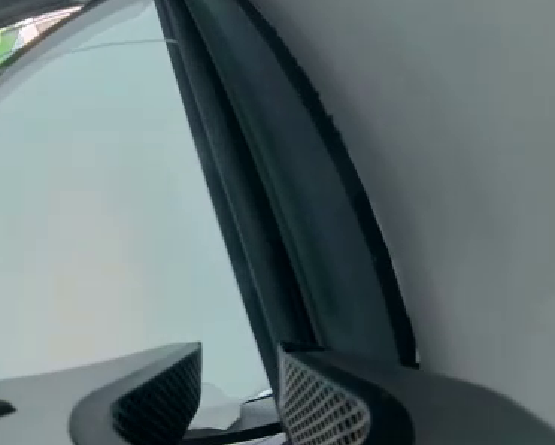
Input: The spot at pixel <387, 82> is how far from the camera?
A: 18.5 centimetres
B: 12.1 centimetres
Output: A
Input: Tell me the distance from the viewpoint to the spot at pixel <127, 209>.
A: 25.2 centimetres
B: 17.0 centimetres
Output: A
Input: I'd like the distance from the camera to the spot at pixel <145, 32>.
A: 22.3 centimetres
B: 46.6 centimetres
C: 67.3 centimetres
D: 32.2 centimetres
Output: D
Input: Tell me which of the spot at pixel <88, 357> and the spot at pixel <143, 51> is more distant from the lens.
A: the spot at pixel <143, 51>
B: the spot at pixel <88, 357>
Output: A
Input: The spot at pixel <248, 374> is how far from the camera?
A: 6.2 centimetres
B: 11.9 centimetres
C: 44.2 centimetres
D: 23.0 centimetres
Output: D
Input: Is the spot at pixel <230, 296> in excess of 11 centimetres from the lens?
A: No
B: Yes
Output: B
